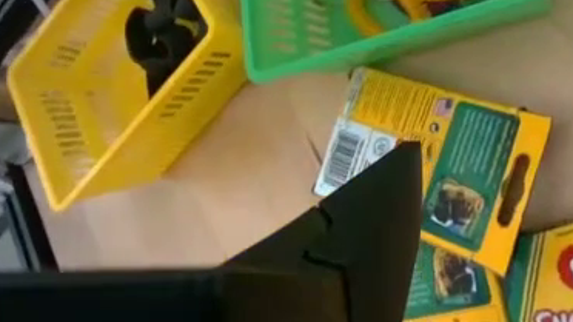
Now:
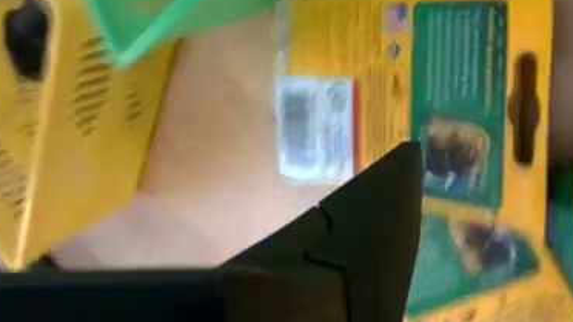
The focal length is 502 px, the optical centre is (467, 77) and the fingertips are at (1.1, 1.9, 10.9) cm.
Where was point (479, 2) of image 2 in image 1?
[502, 114]
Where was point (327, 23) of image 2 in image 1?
[390, 95]
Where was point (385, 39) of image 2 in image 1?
[430, 118]
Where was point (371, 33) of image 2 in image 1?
[422, 111]
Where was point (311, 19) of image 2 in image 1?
[380, 88]
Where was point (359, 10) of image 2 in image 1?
[418, 93]
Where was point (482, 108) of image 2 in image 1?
[484, 182]
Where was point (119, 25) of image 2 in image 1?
[258, 54]
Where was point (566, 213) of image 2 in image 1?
[519, 267]
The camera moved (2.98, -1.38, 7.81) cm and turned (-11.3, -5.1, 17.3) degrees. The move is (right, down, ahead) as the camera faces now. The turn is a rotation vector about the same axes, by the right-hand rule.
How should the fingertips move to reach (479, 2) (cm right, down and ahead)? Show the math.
Match in image 1: (502, 114)
Lens distortion: small
Corrected for the turn = (502, 114) rotated by (11.3, 5.1, -17.3) degrees = (542, -3)
Disparity in x = 542 - 479 = 63 px
Pixels from centre = 542 - 467 = 75 px
Depth = (focal length * move right - pixels from centre * move ahead) / disparity = (502 * 2.98 - 75 * 7.81) / 63 = (1495.96 - 585.75) / 63 = 910.21 / 63 = 14.4 cm
Right of the camera = (x - centre x) * depth / focal length = (479 - 467) * 14.4 / 502 = 0.3 cm
Down from the camera = (y - centre y) * depth / focal length = (2 - 77) * 14.4 / 502 = -2.2 cm
From the fingertips = (right, down, depth) - fingertips = (0.3, -2.2, 14.4) - (1.1, 1.9, 10.9) = (-0.8, -4.1, 3.5) cm
If I closed now, would that point be between the fingertips? no
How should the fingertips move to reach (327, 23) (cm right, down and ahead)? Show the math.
Match in image 1: (390, 95)
Lens distortion: small
Corrected for the turn = (390, 95) rotated by (11.3, 5.1, -17.3) degrees = (428, 13)
Disparity in x = 428 - 327 = 101 px
Pixels from centre = 428 - 467 = -39 px
Depth = (focal length * move right - pixels from centre * move ahead) / disparity = (502 * 2.98 - (-39) * 7.81) / 101 = (1495.96 - (-304.59)) / 101 = 1800.55 / 101 = 17.8 cm
Right of the camera = (x - centre x) * depth / focal length = (327 - 467) * 17.8 / 502 = -5.0 cm
Down from the camera = (y - centre y) * depth / focal length = (23 - 77) * 17.8 / 502 = -1.9 cm
From the fingertips = (right, down, depth) - fingertips = (-5.0, -1.9, 17.8) - (1.1, 1.9, 10.9) = (-6.1, -3.8, 6.9) cm
If I closed now, would that point be between the fingertips? no
